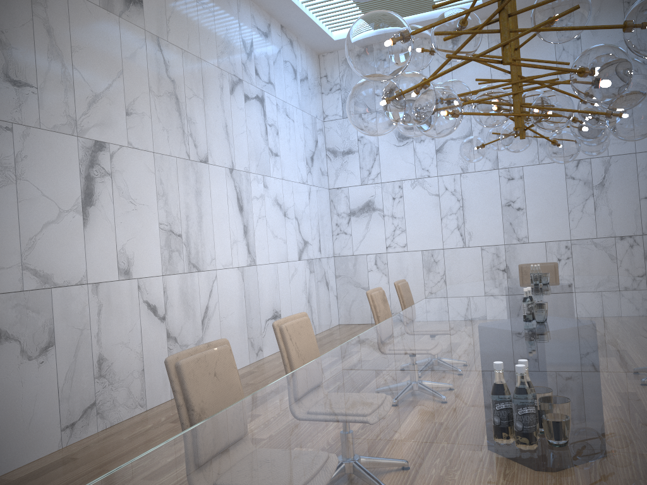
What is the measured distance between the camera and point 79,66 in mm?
4820

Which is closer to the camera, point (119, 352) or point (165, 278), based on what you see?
point (119, 352)

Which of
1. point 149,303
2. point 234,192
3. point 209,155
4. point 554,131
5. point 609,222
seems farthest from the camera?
point 609,222

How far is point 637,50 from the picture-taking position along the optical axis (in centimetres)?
241

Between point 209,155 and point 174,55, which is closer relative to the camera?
point 174,55

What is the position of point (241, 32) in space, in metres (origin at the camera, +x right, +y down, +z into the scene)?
(-1.12, -2.85, 7.60)

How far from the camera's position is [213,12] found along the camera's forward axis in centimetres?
696

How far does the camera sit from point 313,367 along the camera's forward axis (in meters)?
2.66

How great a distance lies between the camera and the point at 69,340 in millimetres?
4493

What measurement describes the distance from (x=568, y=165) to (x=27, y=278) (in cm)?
781

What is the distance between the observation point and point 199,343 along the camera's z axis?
6151mm

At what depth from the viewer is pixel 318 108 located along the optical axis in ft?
33.3

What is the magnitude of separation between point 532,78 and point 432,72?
658 cm

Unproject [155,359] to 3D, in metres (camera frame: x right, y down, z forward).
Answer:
(-1.64, 1.13, 5.45)

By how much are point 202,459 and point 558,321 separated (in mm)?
2621

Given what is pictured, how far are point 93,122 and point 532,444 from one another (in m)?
4.60

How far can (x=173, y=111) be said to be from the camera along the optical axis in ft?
19.8

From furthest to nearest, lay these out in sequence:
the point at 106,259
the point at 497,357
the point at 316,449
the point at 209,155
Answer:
the point at 209,155 → the point at 106,259 → the point at 497,357 → the point at 316,449

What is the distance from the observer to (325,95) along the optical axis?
407 inches

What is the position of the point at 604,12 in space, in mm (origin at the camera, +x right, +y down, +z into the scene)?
(4328, -3549, 8634)

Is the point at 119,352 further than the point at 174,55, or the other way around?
the point at 174,55

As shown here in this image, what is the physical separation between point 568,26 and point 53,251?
3.89 metres

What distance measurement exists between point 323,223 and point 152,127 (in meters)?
4.66
